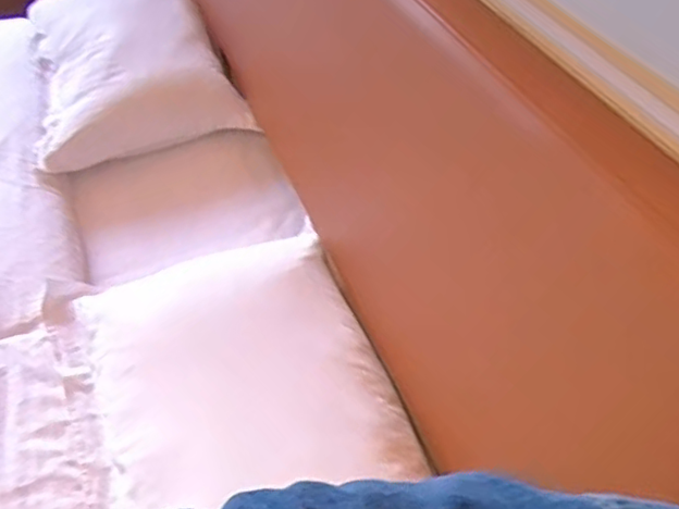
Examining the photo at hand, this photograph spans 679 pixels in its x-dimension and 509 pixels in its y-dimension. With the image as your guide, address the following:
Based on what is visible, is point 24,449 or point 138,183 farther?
point 138,183

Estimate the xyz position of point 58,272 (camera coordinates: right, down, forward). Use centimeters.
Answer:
(-48.5, 3.2, 112.5)

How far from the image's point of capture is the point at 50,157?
51.77 inches

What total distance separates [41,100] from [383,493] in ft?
4.613

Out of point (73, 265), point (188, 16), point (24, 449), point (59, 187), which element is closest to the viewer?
point (24, 449)

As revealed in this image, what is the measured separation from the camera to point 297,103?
1.356m

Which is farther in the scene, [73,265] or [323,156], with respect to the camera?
[323,156]

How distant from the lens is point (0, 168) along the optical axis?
1301 millimetres

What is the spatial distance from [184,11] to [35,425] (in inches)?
38.20

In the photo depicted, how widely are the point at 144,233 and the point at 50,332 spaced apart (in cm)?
30.5

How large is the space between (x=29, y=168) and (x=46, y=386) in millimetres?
539

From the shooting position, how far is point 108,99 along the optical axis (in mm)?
1391

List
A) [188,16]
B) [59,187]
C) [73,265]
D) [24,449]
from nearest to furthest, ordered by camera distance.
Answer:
1. [24,449]
2. [73,265]
3. [59,187]
4. [188,16]

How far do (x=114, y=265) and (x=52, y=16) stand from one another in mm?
781

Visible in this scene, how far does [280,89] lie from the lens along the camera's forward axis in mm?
1440

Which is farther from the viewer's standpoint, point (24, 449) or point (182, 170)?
point (182, 170)

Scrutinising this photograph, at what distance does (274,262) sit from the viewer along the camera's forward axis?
104.6 cm

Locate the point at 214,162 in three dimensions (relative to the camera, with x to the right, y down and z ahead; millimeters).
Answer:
(-264, -194, 1403)

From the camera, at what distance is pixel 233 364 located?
0.933 meters

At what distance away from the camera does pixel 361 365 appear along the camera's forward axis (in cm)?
93.7

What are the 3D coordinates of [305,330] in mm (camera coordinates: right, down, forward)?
(-49, 104, 939)

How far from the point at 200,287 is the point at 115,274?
274 millimetres

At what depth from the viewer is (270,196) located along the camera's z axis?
1.333 m
